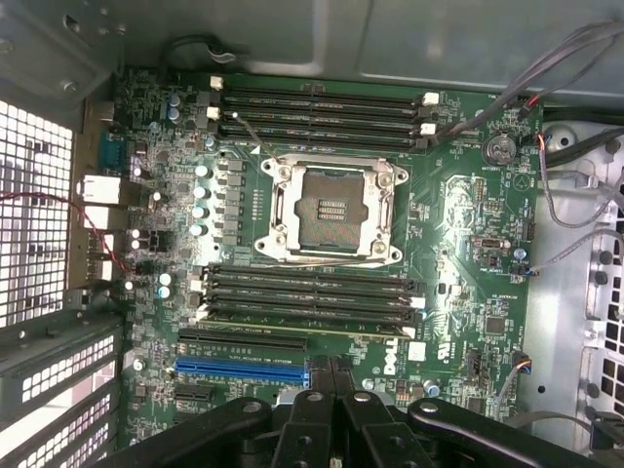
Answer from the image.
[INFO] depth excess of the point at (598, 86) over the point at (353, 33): 1.5 in
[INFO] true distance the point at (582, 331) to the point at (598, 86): 6.8 in
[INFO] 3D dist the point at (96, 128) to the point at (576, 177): 13.6 in
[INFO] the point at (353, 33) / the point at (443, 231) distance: 5.6 in
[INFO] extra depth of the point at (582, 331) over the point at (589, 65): 2.5 in
